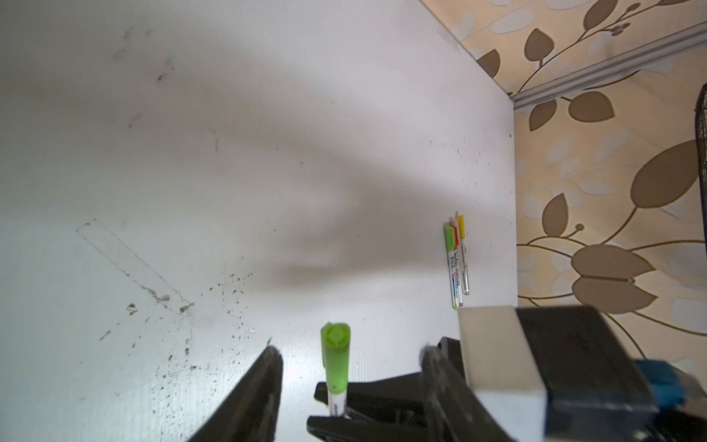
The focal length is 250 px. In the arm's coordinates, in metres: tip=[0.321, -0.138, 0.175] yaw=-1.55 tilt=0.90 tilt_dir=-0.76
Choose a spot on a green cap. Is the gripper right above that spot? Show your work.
Green cap: at (336, 356)
Going straight down, the gripper lands at: (231, 300)
Offset right in the picture ≈ -0.002 m
Offset up in the picture ≈ -0.001 m
Picture right, in the arm's axes = (cos(yaw), sin(yaw)) = (cos(-1.55), sin(-1.55)) = (0.021, -1.000)
Picture up, in the arm's axes = (-sin(yaw), cos(yaw)) = (1.000, 0.021)
Move = offset right × picture right + offset up × picture up = -0.002 × (0.021, -1.000) + (-0.001) × (1.000, 0.021) = (-0.001, 0.002) m
Target = tip + move = (0.321, -0.138) + (-0.001, 0.002) = (0.320, -0.136) m
Distance to move = √((-0.001)² + 0.002²) = 0.002 m
Lined up (within 0.02 m)? 0.002 < 0.02, so yes
